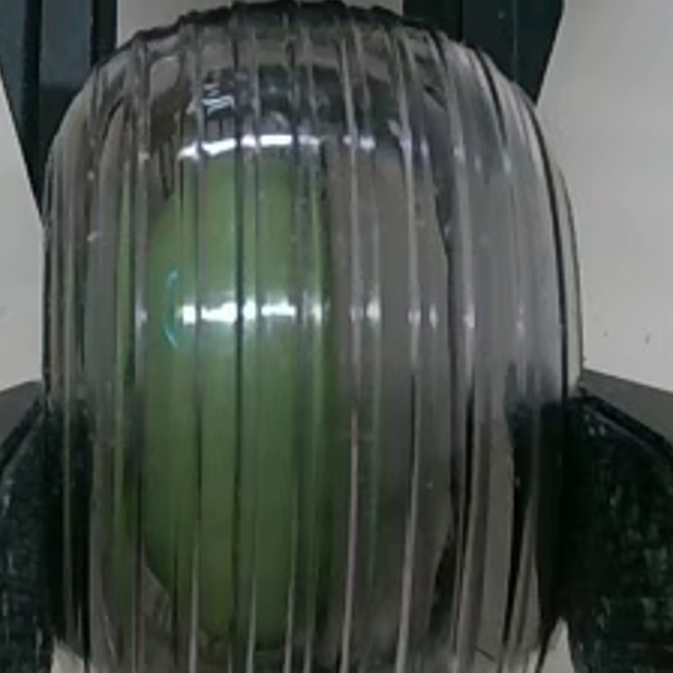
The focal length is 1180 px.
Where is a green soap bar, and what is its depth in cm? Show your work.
Pixel: (232, 386)
Edge pixels: (238, 169), (238, 638)
Apparent size = 638 - 169 = 469 px
Physical size: about 3.4 cm
Depth = focal length * physical size / apparent size = 1180 * 3.4 / 469 = 8.6 cm
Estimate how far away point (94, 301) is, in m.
0.089
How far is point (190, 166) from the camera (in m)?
0.089
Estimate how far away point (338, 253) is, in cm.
8.4
